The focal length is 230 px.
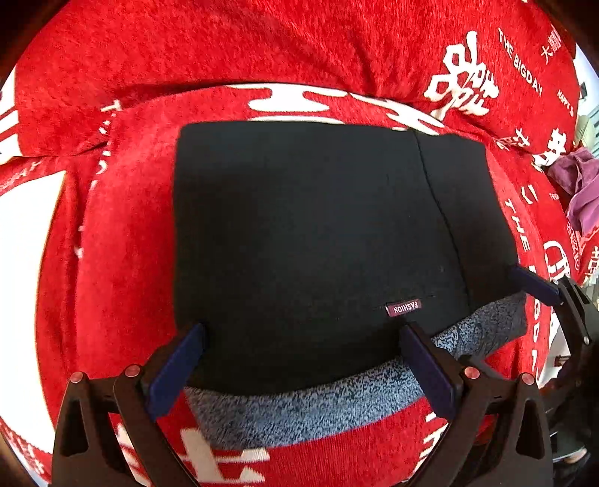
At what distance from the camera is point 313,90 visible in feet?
0.857

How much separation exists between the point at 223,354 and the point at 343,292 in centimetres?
6.3

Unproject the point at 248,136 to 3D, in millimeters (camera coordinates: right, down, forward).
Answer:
(-34, -78, 136)

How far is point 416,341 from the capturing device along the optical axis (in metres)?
0.086

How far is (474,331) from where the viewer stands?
0.354ft

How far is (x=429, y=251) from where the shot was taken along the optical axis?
12.3 centimetres

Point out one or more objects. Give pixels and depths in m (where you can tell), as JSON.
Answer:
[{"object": "red blanket", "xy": [124, 262], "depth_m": 0.148}, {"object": "purple cloth", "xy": [580, 194]}]

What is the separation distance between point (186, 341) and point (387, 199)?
0.433ft

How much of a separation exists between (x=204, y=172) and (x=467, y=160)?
0.710 ft

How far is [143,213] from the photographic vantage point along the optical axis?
164mm

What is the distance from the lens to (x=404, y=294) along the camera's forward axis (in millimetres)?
111

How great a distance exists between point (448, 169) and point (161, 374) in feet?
0.724

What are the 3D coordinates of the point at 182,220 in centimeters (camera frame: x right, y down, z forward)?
(-6.4, -1.8, 11.4)

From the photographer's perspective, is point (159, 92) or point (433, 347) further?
point (159, 92)

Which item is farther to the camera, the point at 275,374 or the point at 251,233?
the point at 251,233

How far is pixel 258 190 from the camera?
0.122m

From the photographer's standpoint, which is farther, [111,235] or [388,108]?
[388,108]

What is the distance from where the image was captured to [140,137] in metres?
0.200
